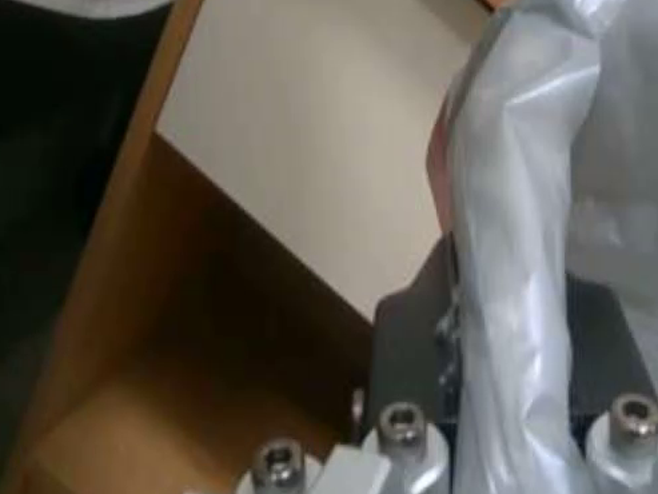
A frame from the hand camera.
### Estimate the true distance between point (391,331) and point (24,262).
59.4 centimetres

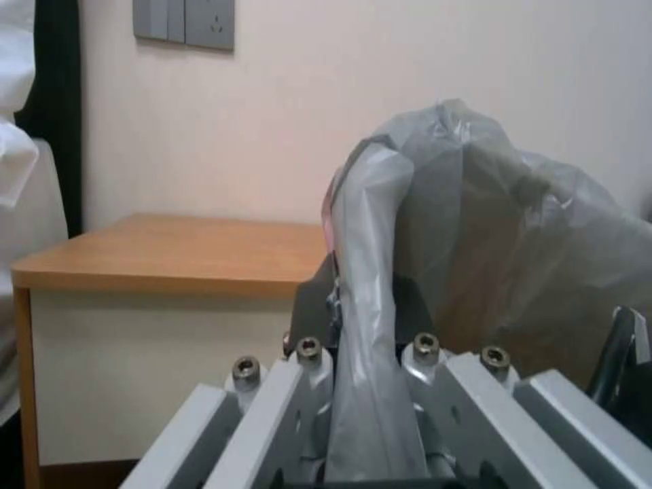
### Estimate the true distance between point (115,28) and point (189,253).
39.8 centimetres

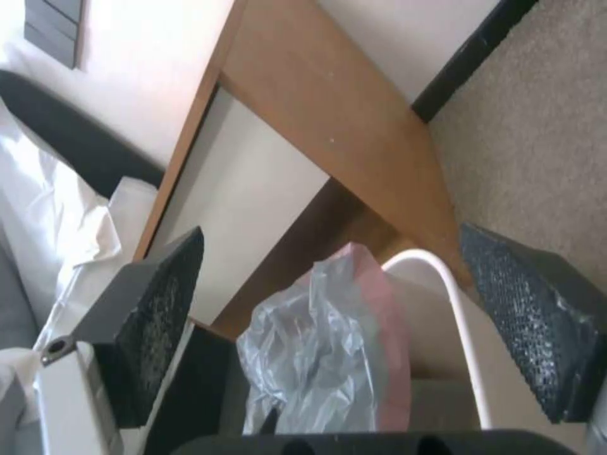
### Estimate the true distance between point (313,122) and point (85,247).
51.3 centimetres

